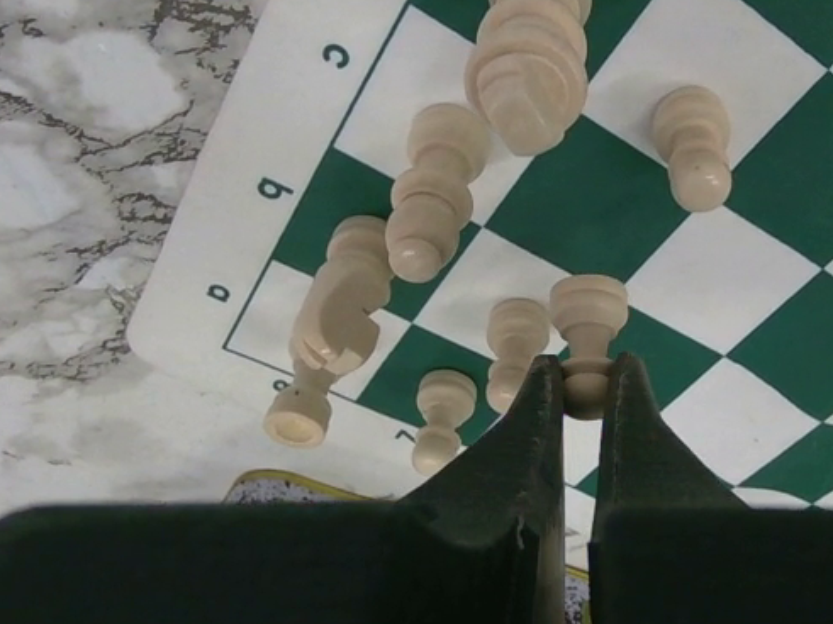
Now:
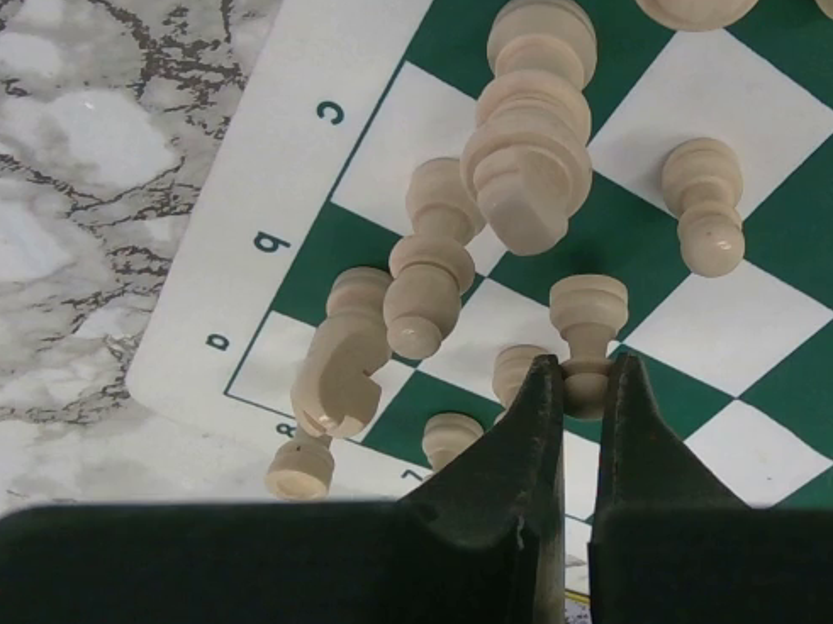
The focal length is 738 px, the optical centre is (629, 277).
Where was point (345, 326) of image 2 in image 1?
[345, 266]
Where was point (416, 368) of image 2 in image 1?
[412, 322]
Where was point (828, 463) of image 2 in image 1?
[814, 424]
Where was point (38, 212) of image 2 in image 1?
[47, 156]
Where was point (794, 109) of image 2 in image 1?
[780, 58]
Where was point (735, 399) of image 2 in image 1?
[723, 357]
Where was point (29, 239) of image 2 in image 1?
[38, 184]
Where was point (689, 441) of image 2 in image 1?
[678, 401]
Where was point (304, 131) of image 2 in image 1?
[310, 74]
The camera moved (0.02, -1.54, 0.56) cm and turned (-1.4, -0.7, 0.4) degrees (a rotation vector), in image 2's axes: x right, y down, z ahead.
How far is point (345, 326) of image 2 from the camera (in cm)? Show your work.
Match in image 1: (345, 266)
Lens distortion: small
With the camera's turn undone = (345, 266) rotated by (1.4, 0.7, -0.4) degrees = (355, 250)
Parallax in y = 250 − 326 = -76 px
Pixels from centre = 250 − 277 = -27 px
Depth = (focal length × move down − pixels from centre × move ahead) / parallax = (738 × (-1.54) − (-27) × 0.56) / (-76) = (-1136.52 − (-15.12)) / (-76) = -1121.4 / (-76) = 14.8 cm
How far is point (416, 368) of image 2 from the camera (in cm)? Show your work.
Match in image 1: (412, 322)
Lens distortion: small
With the camera's turn undone = (412, 322) rotated by (1.4, 0.7, -0.4) degrees = (422, 305)
Parallax in y = 305 − 368 = -63 px
Pixels from centre = 305 − 277 = 28 px
Depth = (focal length × move down − pixels from centre × move ahead) / parallax = (738 × (-1.54) − 28 × 0.56) / (-63) = (-1136.52 − 15.68) / (-63) = -1152.2 / (-63) = 18.3 cm
